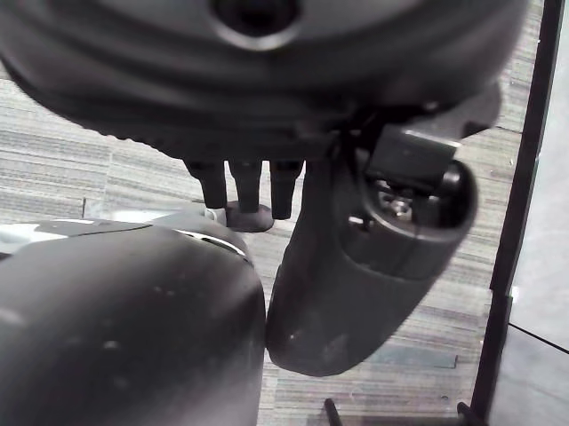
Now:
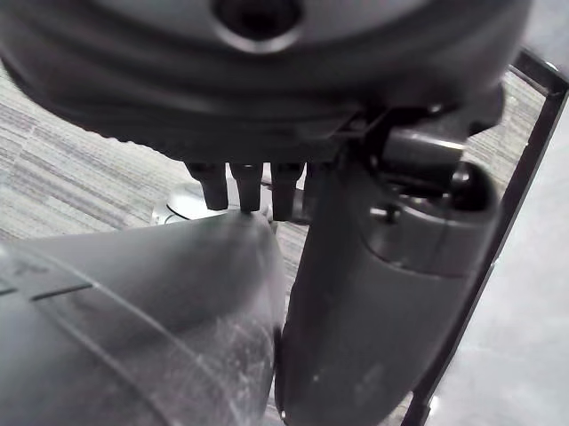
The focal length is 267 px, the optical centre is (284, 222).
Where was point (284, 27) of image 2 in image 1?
on the gripper
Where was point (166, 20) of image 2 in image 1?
on the gripper
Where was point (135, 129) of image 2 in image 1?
on the gripper
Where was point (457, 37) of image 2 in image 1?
on the gripper
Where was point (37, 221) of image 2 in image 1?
[11, 114]
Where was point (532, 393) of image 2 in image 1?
out of view
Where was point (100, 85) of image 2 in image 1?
on the gripper
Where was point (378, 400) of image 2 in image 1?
on the gripper
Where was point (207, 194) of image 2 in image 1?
on the gripper
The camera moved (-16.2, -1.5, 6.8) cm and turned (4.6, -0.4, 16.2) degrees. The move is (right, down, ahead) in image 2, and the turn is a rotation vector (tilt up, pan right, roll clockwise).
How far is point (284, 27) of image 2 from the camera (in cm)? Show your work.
Same point in image 1: it moves with the camera, so can't triangulate
Estimated depth ≈ 4.0 cm
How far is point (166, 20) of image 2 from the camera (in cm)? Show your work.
Same point in image 1: it moves with the camera, so can't triangulate
Estimated depth ≈ 3.8 cm
